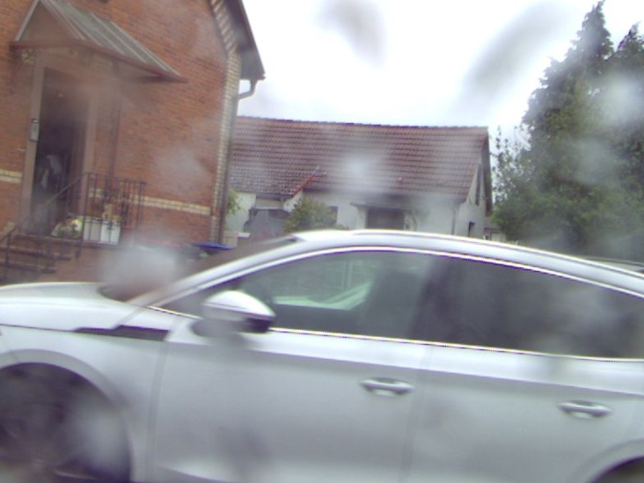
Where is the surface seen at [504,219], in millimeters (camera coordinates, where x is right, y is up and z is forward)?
(5543, 639, 26963)

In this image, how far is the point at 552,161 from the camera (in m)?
26.0

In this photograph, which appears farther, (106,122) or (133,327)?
(106,122)

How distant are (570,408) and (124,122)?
11.4 m

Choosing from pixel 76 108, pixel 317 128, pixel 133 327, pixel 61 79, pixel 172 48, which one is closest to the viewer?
pixel 133 327

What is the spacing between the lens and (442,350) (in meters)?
3.81

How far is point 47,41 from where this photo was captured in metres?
12.4

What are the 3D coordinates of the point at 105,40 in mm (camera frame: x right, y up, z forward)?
(-3113, 2781, 12292)

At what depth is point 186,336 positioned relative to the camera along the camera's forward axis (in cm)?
376

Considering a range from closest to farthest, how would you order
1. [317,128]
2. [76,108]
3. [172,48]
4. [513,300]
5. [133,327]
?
[133,327], [513,300], [172,48], [76,108], [317,128]

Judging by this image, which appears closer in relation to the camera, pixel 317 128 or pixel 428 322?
pixel 428 322

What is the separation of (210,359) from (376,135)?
31.3 m

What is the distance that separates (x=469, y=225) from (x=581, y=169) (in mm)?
6311

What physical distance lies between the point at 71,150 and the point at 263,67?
13.3ft

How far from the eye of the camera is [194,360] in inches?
148

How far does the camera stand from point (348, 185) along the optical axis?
107 feet

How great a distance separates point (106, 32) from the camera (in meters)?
12.8

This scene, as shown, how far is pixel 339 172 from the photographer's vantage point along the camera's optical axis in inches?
1312

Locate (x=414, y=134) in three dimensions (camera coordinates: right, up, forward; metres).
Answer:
(3.58, 4.01, 34.16)

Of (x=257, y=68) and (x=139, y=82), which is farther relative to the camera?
(x=257, y=68)

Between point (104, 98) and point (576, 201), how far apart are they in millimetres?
15769

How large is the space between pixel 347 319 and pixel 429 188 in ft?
92.3

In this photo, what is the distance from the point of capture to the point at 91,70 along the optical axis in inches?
522
